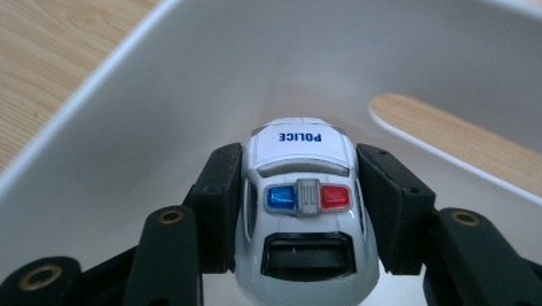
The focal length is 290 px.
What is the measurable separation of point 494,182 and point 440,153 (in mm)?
38

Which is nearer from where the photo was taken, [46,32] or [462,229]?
[462,229]

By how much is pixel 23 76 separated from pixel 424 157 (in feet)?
1.029

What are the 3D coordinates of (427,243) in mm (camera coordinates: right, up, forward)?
(39, -22, 71)

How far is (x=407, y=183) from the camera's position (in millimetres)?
73

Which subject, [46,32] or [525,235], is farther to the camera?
[46,32]

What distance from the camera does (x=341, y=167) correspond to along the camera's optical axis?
0.082 metres

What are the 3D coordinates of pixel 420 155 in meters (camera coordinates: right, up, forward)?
(0.103, -0.002, 0.198)

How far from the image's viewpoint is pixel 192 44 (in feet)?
0.238

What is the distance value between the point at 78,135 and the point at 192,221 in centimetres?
3.0

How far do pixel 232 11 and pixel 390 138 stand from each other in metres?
0.161

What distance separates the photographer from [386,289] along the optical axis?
0.173 m

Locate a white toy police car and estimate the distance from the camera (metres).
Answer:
(301,211), 0.069 metres

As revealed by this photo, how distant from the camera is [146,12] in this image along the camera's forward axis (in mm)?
248

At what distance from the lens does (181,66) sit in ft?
0.248

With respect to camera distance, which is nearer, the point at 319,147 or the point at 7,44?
the point at 319,147

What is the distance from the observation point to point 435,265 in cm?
6.8

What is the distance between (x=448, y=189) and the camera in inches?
7.48
